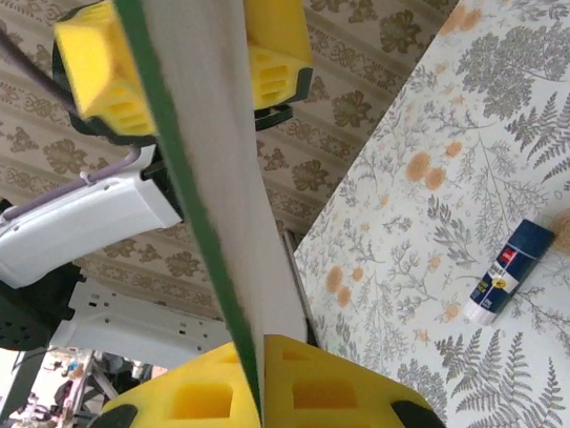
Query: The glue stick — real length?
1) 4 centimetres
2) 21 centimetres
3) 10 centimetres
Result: 3
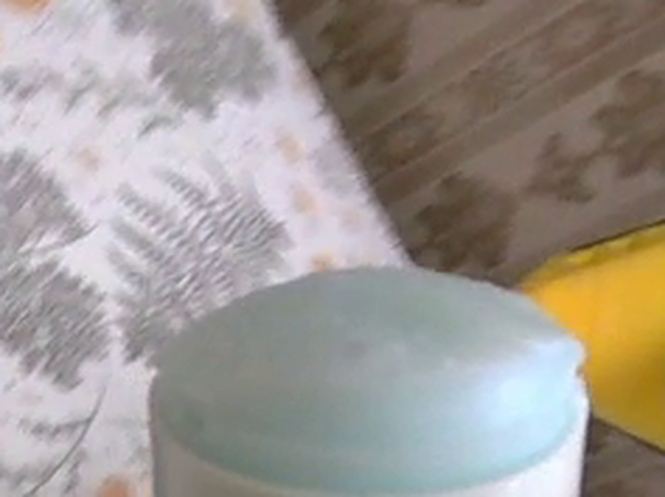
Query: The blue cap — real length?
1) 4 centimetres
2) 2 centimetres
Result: 2
